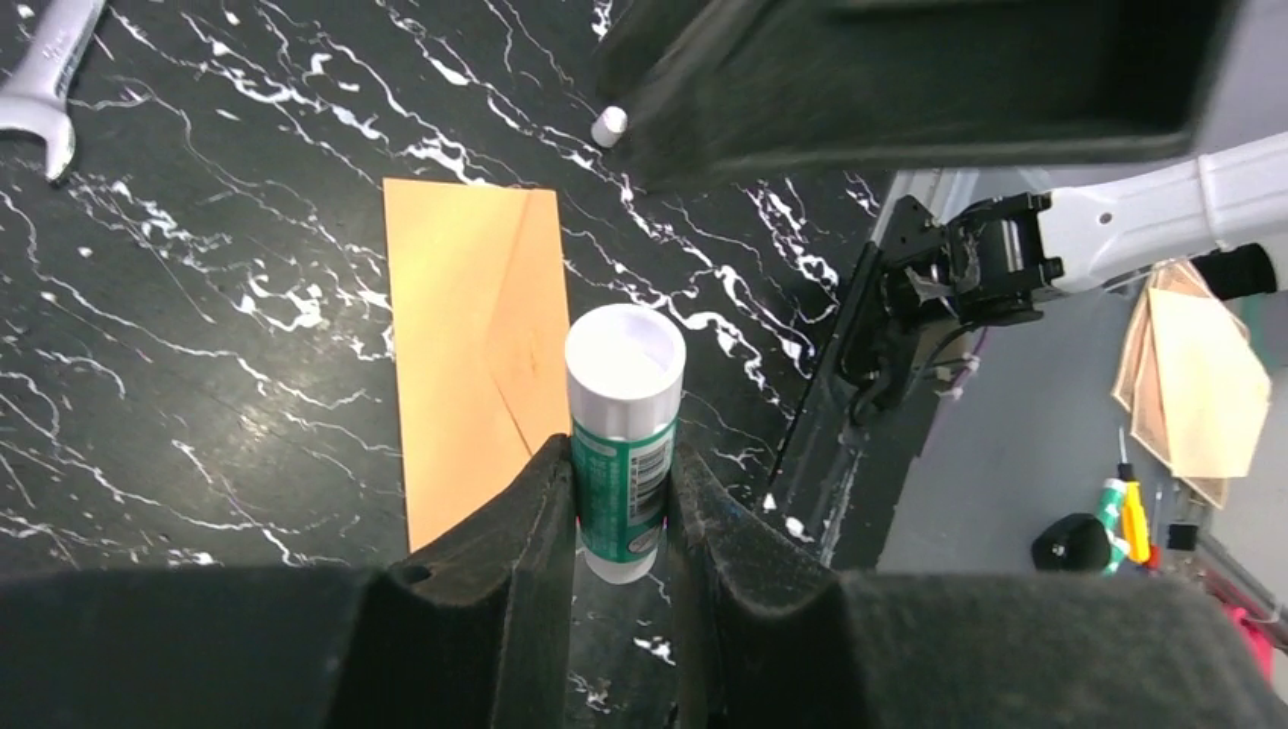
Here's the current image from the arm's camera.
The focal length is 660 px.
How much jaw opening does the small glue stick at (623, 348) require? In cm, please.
1.9 cm
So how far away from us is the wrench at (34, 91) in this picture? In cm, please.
31.8 cm
